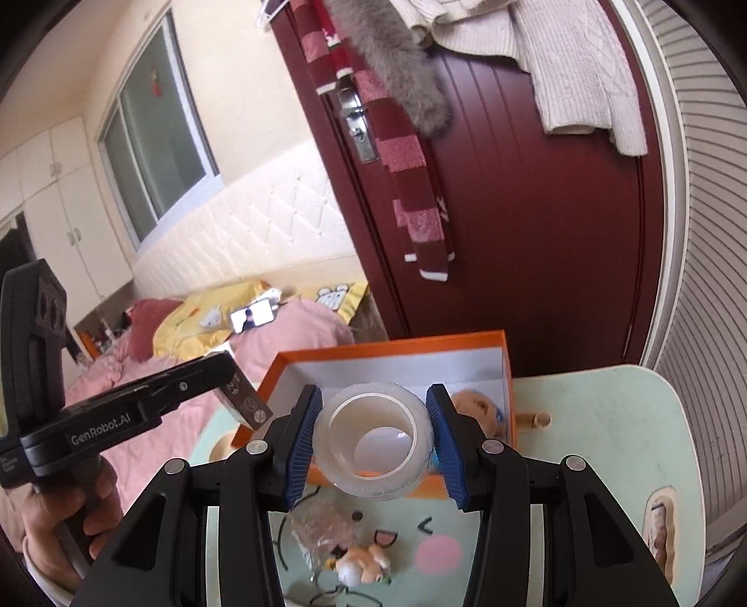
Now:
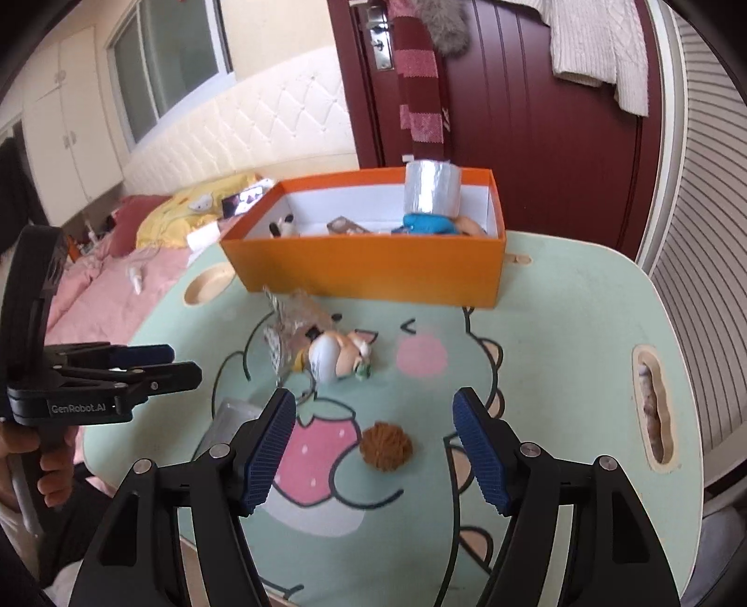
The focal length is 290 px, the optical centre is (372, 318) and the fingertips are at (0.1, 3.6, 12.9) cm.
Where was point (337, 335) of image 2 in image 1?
[358, 556]
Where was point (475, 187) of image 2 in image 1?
[487, 350]
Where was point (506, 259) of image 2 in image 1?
[524, 425]
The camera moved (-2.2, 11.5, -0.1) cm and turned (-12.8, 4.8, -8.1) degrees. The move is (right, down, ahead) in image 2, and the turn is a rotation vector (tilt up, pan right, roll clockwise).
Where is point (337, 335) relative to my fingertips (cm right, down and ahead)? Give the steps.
Match in image 1: (358, 556)
Lens distortion: too large to triangulate
Depth by eye ≈ 18.1 cm
Right of the camera = (x − centre x) × depth ÷ focal length = (337 − 372) × 18.1 ÷ 290 = -2.2 cm
Down from the camera = (y − centre y) × depth ÷ focal length = (335 − 318) × 18.1 ÷ 290 = 1.1 cm
Offset = (right, down, depth) − fingertips = (-2.2, 1.1, 18.1) − (0.1, 3.6, 12.9) = (-2.3, -2.5, 5.2) cm
Between the fingers? no
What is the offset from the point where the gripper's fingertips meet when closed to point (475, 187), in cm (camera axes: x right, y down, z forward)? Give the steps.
Match in image 1: (487, 350)
Lens distortion: too large to triangulate
Depth by eye ≈ 25.3 cm
Right of the camera ≈ 10.2 cm
Down from the camera ≈ -13.0 cm
Offset = (right, down, depth) − fingertips = (10.2, -13.0, 25.3) − (0.1, 3.6, 12.9) = (10.1, -16.6, 12.4) cm
Between the fingers? no
